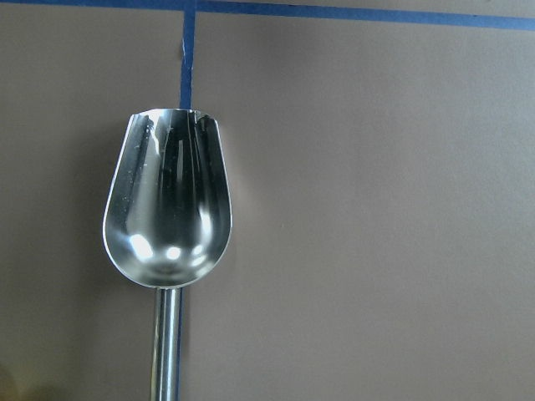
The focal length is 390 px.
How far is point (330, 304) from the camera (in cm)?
34.6
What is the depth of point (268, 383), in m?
0.347
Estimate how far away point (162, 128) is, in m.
0.325
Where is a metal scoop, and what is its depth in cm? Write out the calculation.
Pixel: (168, 217)
Edge pixels: (104, 238), (214, 265)
Size in the image = sqrt((214 - 104)^2 + (265 - 238)^2) = 113 px
Actual size ≈ 8.7 cm
Distance from the camera = focal length * actual size / size in the image = 390 * 8.7 / 113 = 30.0 cm
